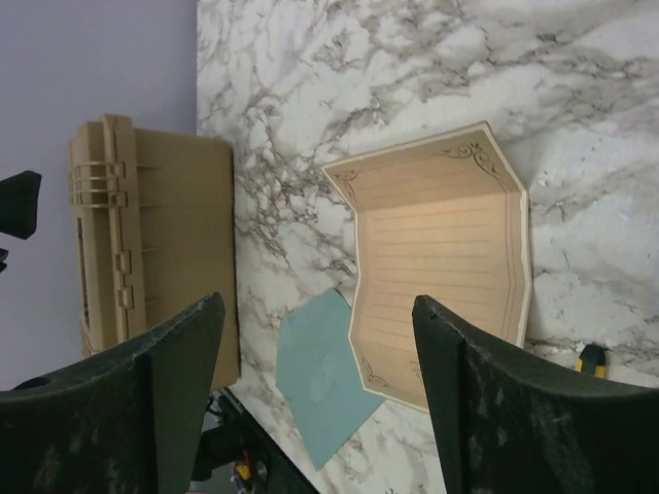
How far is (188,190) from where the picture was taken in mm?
612

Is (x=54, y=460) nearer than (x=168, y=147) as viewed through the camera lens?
Yes

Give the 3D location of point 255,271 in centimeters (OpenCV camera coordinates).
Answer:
(-11.9, 3.3, 62.4)

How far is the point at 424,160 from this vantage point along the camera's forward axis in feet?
1.008

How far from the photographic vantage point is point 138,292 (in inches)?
22.04

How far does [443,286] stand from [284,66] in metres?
0.357

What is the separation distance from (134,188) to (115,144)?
0.061m

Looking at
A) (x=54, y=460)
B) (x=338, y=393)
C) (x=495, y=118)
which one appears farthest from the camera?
(x=338, y=393)

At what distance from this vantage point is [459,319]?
112mm

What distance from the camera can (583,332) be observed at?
0.834 ft

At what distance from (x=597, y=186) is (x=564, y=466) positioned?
0.236 meters

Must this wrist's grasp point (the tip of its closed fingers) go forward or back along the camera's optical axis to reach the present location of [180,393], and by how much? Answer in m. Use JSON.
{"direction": "back", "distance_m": 0.042}

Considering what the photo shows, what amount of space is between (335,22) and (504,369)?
44.3 cm

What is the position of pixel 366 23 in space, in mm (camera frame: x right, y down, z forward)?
(33, -223, 393)

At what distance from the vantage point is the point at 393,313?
378mm

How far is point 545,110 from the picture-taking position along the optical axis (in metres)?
0.263

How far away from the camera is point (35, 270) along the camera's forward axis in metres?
0.721

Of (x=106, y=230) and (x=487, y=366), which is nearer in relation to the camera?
(x=487, y=366)

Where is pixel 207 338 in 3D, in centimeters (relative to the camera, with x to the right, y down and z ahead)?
(-4.0, 2.8, 12.9)

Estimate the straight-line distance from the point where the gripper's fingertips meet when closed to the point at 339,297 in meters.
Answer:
0.311

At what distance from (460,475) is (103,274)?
1.871ft

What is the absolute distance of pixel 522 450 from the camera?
64 mm

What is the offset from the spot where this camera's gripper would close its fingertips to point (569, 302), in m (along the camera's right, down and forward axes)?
(0.160, 0.014, 0.111)

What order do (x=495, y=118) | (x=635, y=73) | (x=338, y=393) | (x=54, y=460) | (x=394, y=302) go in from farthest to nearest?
(x=338, y=393)
(x=394, y=302)
(x=495, y=118)
(x=635, y=73)
(x=54, y=460)

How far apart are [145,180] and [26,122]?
0.303 m

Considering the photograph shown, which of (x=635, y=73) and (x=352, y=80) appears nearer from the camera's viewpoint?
(x=635, y=73)

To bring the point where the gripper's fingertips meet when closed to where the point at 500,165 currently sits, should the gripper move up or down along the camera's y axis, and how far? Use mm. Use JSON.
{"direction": "up", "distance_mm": 76}
